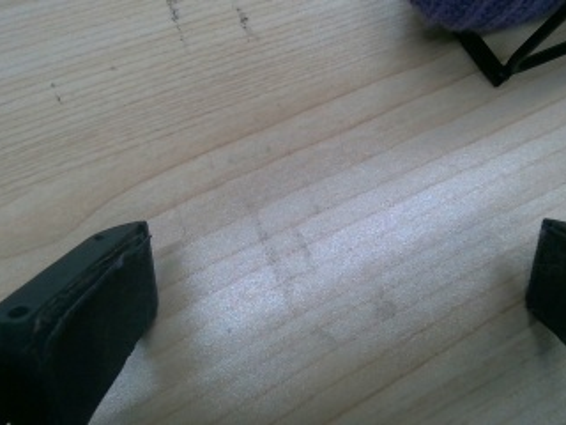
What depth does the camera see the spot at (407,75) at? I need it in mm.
120
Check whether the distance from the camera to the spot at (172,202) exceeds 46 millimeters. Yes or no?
Yes
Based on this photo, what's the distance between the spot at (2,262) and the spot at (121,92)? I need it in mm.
60
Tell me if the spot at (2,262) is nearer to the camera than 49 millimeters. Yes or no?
No
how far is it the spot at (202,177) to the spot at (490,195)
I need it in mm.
82
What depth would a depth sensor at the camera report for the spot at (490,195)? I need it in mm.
104
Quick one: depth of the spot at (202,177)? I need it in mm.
112
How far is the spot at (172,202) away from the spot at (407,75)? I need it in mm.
82
